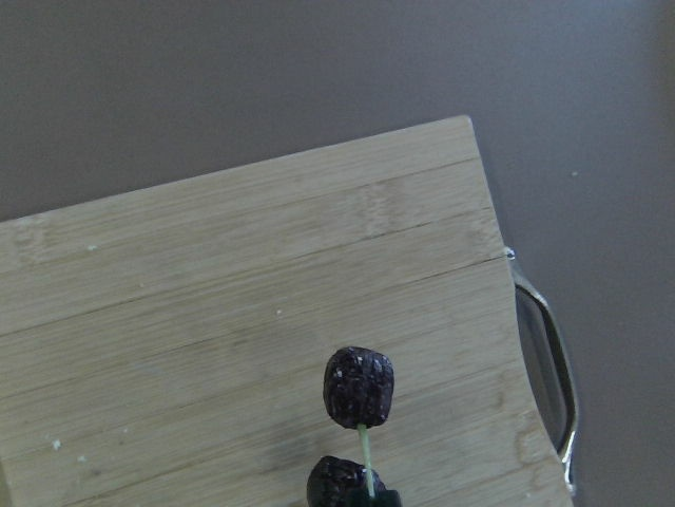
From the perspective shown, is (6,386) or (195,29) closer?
(6,386)

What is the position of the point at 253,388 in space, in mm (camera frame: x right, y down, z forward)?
(-36, 56, 210)

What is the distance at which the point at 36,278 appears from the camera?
0.200 m

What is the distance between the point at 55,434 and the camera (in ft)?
0.648

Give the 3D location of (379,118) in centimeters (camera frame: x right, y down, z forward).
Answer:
(1.9, -6.4, 23.0)

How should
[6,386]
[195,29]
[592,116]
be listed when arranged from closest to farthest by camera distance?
1. [6,386]
2. [195,29]
3. [592,116]

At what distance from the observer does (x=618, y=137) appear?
0.249 meters

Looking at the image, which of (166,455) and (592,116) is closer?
(166,455)

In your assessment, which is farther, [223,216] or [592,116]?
[592,116]

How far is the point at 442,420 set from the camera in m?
0.222

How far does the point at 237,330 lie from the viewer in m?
0.210

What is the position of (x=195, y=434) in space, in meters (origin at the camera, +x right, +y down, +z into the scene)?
(-0.060, 0.075, 0.206)

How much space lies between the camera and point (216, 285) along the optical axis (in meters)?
0.210

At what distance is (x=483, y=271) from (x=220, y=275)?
0.120m

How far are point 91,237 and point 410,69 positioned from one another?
0.163 metres

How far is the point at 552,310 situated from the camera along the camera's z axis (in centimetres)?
23.7

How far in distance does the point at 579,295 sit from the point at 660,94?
0.115 m

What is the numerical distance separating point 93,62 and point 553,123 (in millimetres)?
216

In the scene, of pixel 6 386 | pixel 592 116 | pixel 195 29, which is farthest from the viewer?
pixel 592 116

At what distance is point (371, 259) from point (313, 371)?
56mm

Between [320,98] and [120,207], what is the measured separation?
0.100 metres

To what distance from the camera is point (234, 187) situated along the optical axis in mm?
215

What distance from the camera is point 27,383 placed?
197mm
